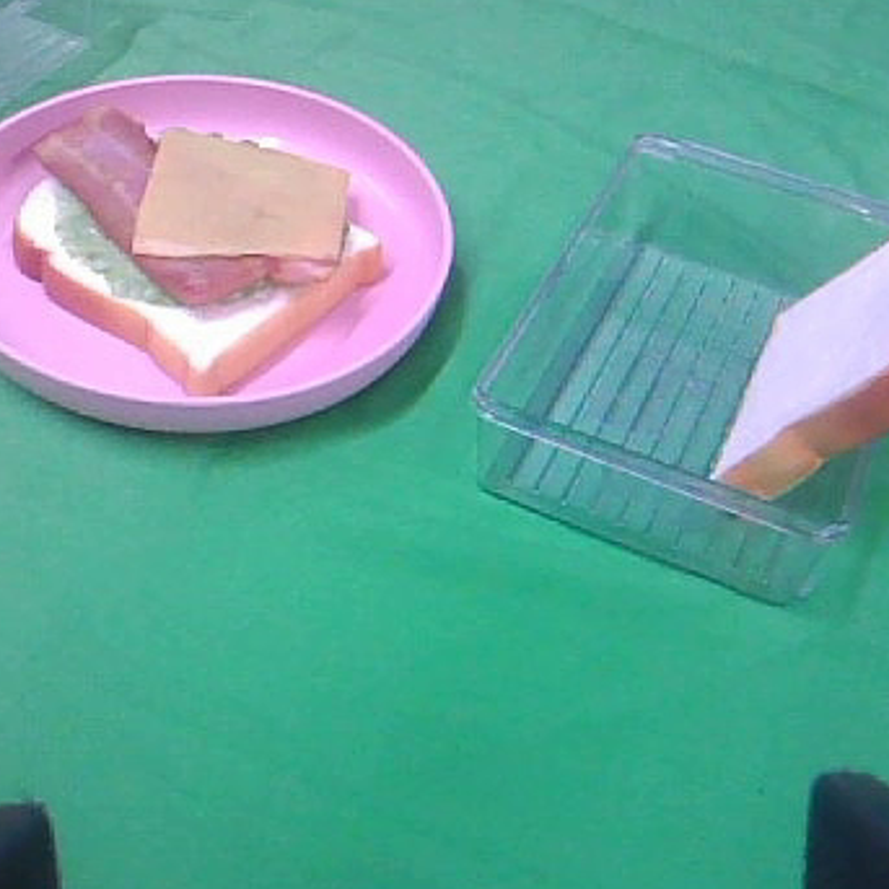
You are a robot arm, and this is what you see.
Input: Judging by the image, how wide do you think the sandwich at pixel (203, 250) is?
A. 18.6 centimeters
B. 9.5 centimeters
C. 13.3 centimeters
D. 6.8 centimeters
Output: C
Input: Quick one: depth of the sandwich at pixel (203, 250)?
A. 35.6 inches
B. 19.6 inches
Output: B
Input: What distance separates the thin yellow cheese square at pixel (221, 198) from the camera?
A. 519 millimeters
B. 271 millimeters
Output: A
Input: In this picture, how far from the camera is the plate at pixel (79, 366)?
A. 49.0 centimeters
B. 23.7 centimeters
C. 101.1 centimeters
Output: A
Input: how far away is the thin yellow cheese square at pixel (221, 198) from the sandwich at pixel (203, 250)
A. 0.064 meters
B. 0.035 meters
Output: B
